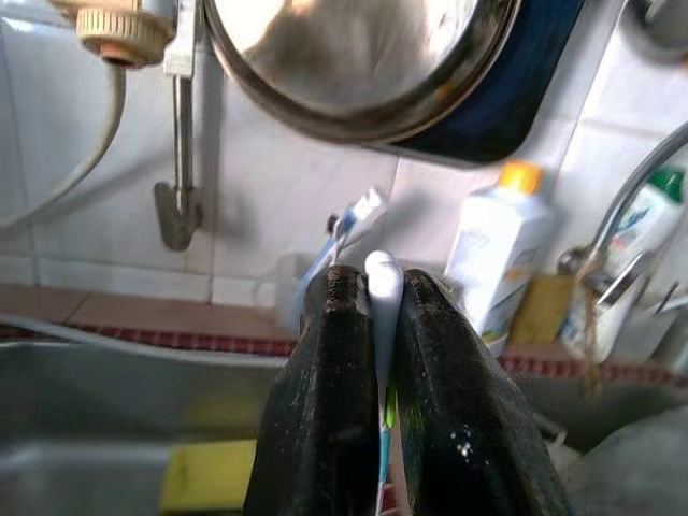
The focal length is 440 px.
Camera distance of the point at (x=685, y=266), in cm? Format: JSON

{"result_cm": 57.5}

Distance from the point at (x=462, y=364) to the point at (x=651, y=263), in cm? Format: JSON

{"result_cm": 52.6}

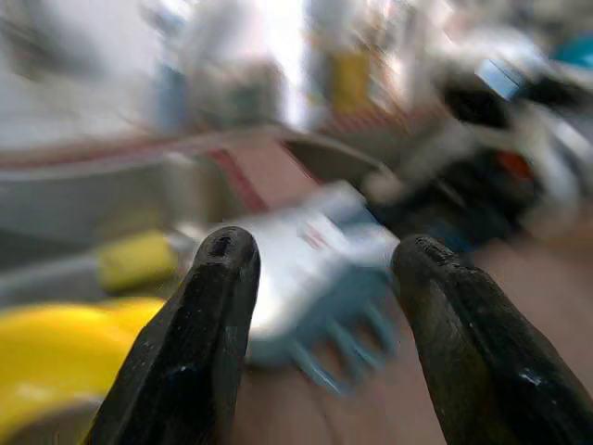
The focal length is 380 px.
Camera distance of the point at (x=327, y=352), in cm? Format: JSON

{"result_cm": 22.0}

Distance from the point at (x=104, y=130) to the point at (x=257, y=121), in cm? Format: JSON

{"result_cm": 22.6}

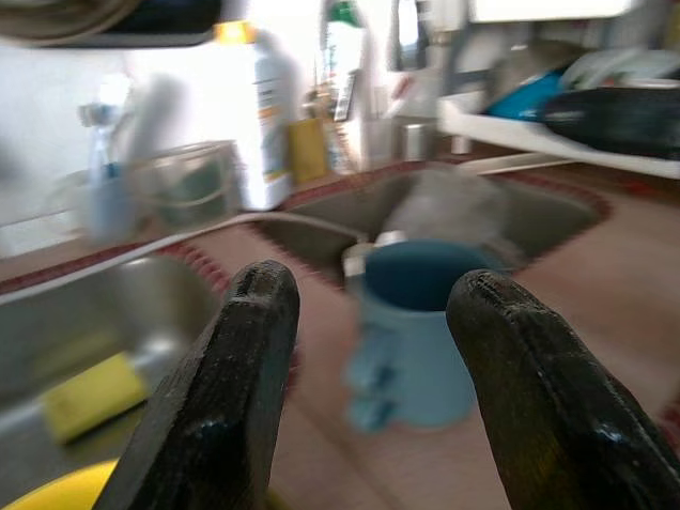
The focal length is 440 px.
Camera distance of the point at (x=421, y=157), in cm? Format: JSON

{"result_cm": 76.9}

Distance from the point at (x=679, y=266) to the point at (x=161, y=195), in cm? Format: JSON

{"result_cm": 53.8}

